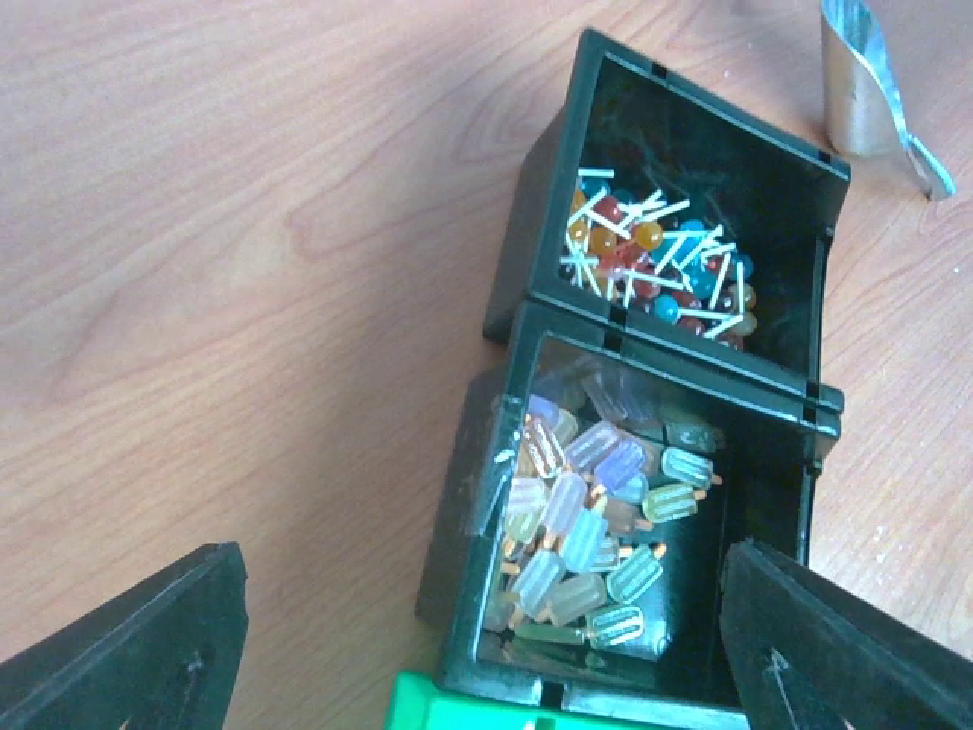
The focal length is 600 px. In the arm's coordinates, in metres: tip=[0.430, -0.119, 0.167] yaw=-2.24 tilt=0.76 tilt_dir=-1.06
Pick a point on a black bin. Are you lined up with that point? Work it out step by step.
Black bin: pixel (633, 117)
Going straight down, the gripper lands at: (353, 546)
Gap right in the image ~ 0.102 m
Gap up in the image ~ 0.180 m
Image right, in the arm's axes = (cos(yaw), sin(yaw)) = (cos(-2.24), sin(-2.24)) = (-0.620, -0.784)
Image up, in the arm's axes = (-sin(yaw), cos(yaw)) = (0.784, -0.620)
Move = gap right * image right + gap up * image up = 0.102 * (-0.620, -0.784) + 0.180 * (0.784, -0.620) = (0.078, -0.192) m
Goal = tip + move = (0.430, -0.119) + (0.078, -0.192) = (0.508, -0.311) m
Distance to move = sqrt(0.078**2 + (-0.192)**2) = 0.207 m
Lined up (within 0.02 m)? 0.207 >= 0.02, so no
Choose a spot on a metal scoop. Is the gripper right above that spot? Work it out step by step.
Metal scoop: pixel (862, 102)
Going straight down, the gripper lands at: (353, 546)
Gap right in the image ~ 0.281 m
Gap up in the image ~ 0.252 m
Image right, in the arm's axes = (cos(yaw), sin(yaw)) = (cos(-2.24), sin(-2.24)) = (-0.620, -0.784)
Image up, in the arm's axes = (-sin(yaw), cos(yaw)) = (0.784, -0.620)
Move = gap right * image right + gap up * image up = 0.281 * (-0.620, -0.784) + 0.252 * (0.784, -0.620) = (0.023, -0.377) m
Goal = tip + move = (0.430, -0.119) + (0.023, -0.377) = (0.453, -0.496) m
Distance to move = sqrt(0.023**2 + (-0.377)**2) = 0.378 m
Lined up (within 0.02 m)? 0.378 >= 0.02, so no
